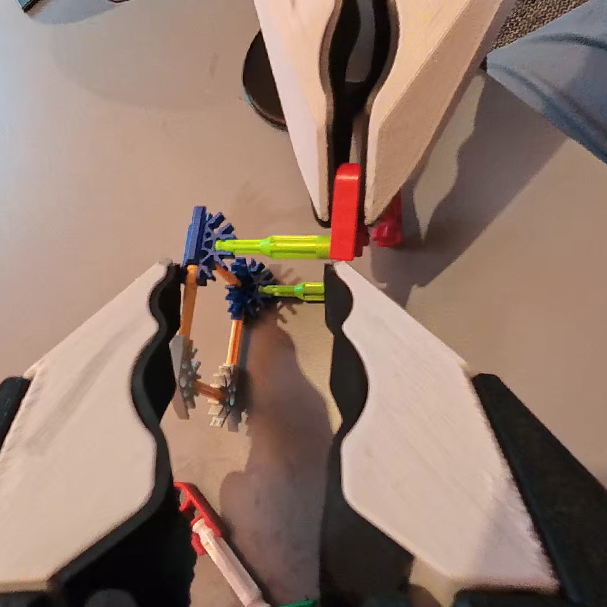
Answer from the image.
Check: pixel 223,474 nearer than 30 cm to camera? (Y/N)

Y

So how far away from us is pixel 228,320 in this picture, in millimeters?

185 mm

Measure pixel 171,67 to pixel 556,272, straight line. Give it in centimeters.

17.7 cm

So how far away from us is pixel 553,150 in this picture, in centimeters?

17.2 cm

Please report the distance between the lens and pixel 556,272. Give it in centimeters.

16.1 cm

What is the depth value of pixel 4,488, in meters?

0.068 m

